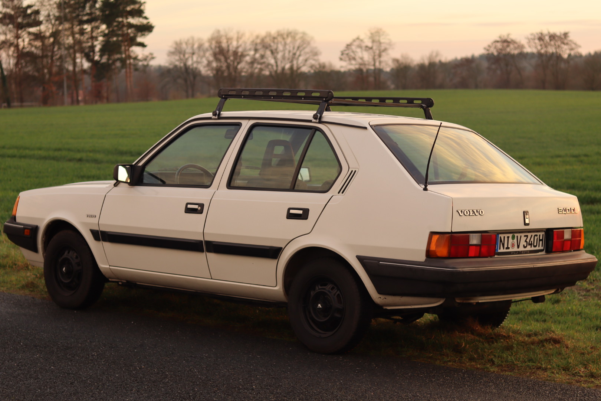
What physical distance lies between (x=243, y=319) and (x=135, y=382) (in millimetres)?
1824

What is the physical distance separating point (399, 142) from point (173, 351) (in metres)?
2.17

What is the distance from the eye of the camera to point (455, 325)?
568 cm

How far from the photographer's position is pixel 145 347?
5.12 metres

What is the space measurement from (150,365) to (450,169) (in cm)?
244

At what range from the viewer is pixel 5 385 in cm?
425

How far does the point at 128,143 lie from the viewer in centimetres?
3022

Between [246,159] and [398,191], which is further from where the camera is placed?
[246,159]

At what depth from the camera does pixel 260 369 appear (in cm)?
459

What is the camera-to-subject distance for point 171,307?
21.2ft

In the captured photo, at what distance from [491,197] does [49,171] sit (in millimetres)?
18776

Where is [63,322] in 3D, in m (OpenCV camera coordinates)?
(-1.96, 1.01, 5.85)

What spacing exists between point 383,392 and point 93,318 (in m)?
2.95

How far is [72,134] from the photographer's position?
36.8 metres

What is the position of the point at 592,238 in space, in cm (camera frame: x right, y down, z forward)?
(411, 53, 996)

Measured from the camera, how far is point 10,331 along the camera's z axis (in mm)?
5520

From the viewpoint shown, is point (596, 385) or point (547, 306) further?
point (547, 306)

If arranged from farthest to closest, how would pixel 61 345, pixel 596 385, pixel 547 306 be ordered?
pixel 547 306
pixel 61 345
pixel 596 385

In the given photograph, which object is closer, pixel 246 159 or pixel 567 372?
pixel 567 372

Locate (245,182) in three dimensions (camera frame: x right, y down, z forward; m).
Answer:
(-0.42, -0.13, 5.36)

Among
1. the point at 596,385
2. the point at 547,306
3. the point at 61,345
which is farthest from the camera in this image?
the point at 547,306

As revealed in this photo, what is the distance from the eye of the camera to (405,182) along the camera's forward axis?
14.9 feet

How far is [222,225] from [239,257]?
27cm
